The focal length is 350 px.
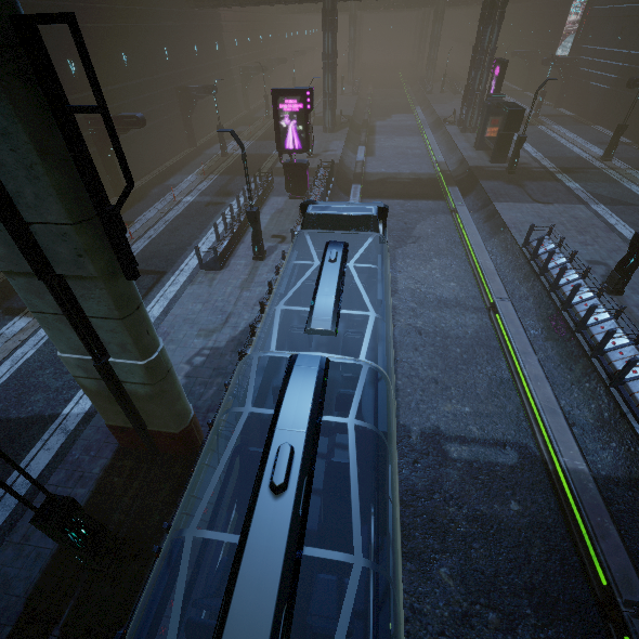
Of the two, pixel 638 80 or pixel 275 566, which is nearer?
pixel 275 566

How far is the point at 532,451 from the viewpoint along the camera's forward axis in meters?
10.4

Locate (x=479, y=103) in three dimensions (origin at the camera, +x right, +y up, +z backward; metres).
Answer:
(14.73, 19.99, -31.93)

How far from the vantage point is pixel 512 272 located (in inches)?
654

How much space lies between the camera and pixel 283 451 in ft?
12.1

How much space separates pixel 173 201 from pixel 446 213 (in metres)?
17.8

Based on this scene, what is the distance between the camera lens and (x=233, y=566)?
3.05 m

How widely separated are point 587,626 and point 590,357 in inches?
287

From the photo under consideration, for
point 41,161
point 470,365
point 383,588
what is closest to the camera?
point 383,588

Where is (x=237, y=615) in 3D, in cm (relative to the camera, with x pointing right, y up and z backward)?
(-64, -232, -276)

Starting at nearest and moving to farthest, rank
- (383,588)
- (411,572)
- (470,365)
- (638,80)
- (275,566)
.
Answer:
(275,566)
(383,588)
(411,572)
(470,365)
(638,80)

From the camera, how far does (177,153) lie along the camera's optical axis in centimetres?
3067

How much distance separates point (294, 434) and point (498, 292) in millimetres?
13722

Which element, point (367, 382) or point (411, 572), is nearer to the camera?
point (367, 382)

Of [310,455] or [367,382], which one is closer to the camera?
[310,455]

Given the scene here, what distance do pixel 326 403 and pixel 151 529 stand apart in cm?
501

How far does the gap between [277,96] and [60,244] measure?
17.5m

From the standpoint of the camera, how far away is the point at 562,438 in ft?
32.3

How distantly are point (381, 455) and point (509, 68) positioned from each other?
248ft

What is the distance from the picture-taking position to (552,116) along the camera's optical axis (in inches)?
1507

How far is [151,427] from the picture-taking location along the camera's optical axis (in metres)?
8.37

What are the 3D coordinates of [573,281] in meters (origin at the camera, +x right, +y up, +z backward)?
(9.89, 1.51, -13.75)

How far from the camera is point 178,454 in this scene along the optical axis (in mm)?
9054
